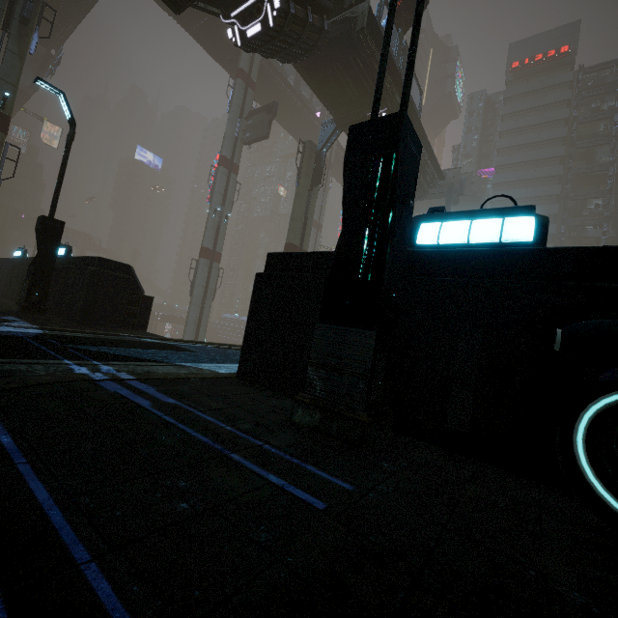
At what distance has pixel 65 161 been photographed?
964cm

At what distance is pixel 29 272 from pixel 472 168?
62.8m

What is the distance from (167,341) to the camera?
830 centimetres

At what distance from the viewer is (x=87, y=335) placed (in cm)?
664

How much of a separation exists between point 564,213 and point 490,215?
5639 centimetres

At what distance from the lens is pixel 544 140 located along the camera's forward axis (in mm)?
47438

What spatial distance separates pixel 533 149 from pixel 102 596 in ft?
212

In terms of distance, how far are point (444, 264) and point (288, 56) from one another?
18365 mm

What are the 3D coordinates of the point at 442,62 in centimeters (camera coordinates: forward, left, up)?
(6569, -2843, 5245)

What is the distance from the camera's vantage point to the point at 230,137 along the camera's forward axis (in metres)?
29.8

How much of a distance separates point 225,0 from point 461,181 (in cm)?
2950

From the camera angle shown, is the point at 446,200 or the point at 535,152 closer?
the point at 446,200

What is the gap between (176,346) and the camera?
297 inches

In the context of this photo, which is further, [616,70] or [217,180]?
[616,70]

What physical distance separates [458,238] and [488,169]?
63.6 m

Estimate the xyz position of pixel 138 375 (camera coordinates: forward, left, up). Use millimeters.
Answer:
(3695, 2038, -791)

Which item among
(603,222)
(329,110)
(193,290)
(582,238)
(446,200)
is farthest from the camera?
(582,238)

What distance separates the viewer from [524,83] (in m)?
50.5

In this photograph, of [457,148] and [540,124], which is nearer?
[540,124]

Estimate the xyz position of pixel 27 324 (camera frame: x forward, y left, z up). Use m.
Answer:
(6.50, 5.92, -0.34)

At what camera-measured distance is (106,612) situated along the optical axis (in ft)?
2.83

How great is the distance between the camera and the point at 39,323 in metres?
7.20

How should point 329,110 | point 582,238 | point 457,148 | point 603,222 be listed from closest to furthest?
point 329,110
point 603,222
point 582,238
point 457,148
